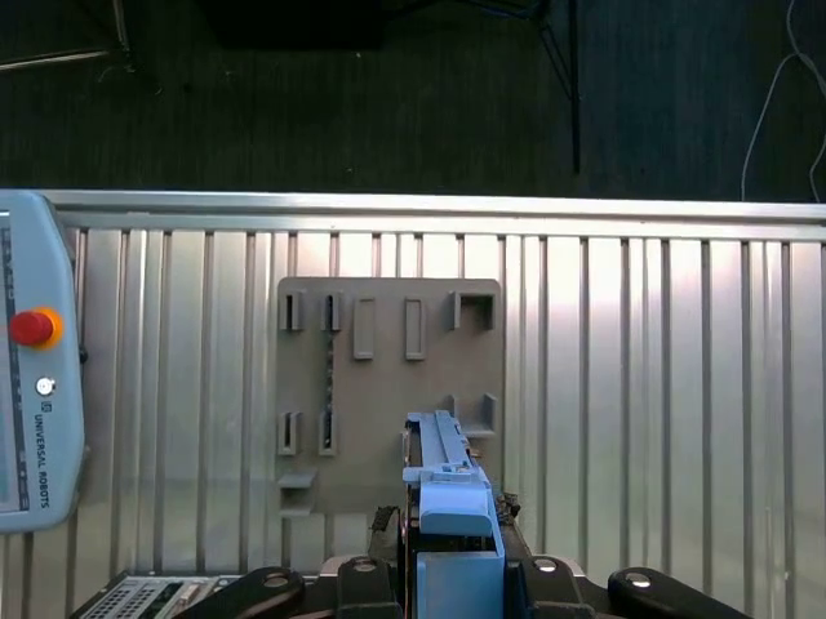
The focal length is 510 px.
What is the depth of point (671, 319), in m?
0.488
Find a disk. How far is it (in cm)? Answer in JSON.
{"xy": [445, 485], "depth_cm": 13.4}
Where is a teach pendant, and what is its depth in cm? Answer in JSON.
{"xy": [40, 401], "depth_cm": 43.2}
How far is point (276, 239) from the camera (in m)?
0.481
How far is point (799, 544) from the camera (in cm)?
48.2
